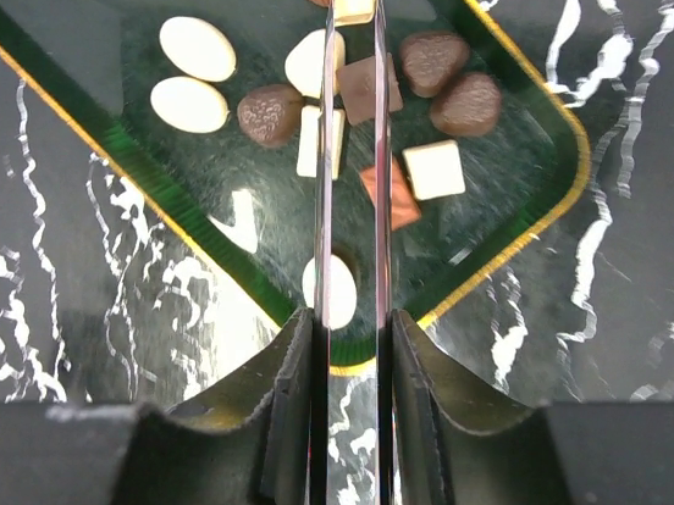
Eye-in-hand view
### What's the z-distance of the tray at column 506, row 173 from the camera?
246 mm

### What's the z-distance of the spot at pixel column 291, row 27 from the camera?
245 mm

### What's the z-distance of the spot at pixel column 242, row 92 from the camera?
255 mm

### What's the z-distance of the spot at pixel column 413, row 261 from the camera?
263 mm

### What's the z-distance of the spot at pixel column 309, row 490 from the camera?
115 mm

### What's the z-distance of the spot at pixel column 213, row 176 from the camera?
267 mm

